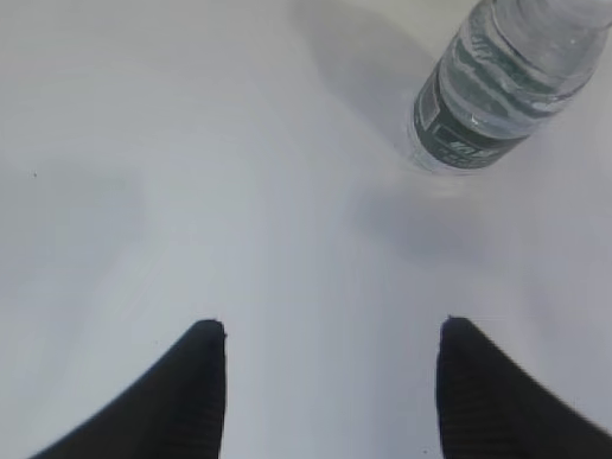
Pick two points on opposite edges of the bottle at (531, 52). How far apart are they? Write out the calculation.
Physical span ≈ 5.6 cm
Edge pixels: (469, 12), (584, 86)
Apparent span = sqrt((584 - 469)^2 + (86 - 12)^2) = 137 px
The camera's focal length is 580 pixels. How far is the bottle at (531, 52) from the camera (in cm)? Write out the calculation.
Depth = focal length * physical span / apparent span = 580 * 5.6 / 137 = 23.7 cm
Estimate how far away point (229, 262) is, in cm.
32.6
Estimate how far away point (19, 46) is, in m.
0.341
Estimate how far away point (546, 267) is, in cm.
34.3
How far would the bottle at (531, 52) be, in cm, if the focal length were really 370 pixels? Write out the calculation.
Depth = focal length * physical span / apparent span = 370 * 5.6 / 137 = 15.1 cm
